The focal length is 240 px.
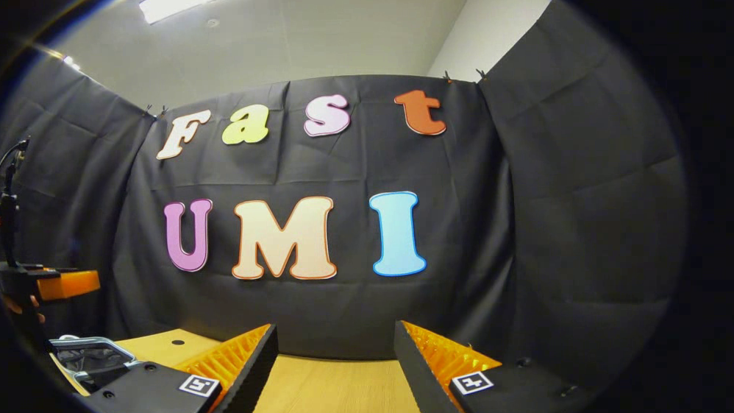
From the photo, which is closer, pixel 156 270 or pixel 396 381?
pixel 396 381

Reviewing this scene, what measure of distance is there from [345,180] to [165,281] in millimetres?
854

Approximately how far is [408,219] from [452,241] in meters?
0.168

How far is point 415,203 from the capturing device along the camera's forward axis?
764 mm

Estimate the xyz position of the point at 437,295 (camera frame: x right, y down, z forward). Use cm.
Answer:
(23.1, 30.9, 67.0)

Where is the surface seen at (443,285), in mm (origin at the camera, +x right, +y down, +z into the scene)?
(249, 275, 681)

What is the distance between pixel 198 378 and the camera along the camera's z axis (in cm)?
5.3

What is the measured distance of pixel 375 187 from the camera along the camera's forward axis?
78.2cm

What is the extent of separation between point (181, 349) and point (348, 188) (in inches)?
35.31

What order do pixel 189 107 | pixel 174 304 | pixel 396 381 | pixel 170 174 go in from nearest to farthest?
pixel 396 381 < pixel 174 304 < pixel 170 174 < pixel 189 107

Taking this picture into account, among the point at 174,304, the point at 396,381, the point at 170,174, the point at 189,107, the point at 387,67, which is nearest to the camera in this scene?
the point at 396,381

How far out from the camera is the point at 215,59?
5.363 feet

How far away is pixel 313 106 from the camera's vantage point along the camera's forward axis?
0.907 meters

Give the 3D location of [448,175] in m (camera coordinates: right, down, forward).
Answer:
(0.294, -0.127, 0.809)

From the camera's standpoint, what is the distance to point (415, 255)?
70.4cm

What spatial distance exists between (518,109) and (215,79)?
289.4 cm

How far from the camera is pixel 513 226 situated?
773 mm

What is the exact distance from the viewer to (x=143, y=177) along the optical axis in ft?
2.525

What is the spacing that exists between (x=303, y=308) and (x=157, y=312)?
70.3 centimetres

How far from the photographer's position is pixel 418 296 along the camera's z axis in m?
0.663

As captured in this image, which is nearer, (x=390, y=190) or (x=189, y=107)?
(x=390, y=190)

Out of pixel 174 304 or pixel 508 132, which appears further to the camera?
pixel 508 132

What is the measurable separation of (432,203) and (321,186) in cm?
37.5
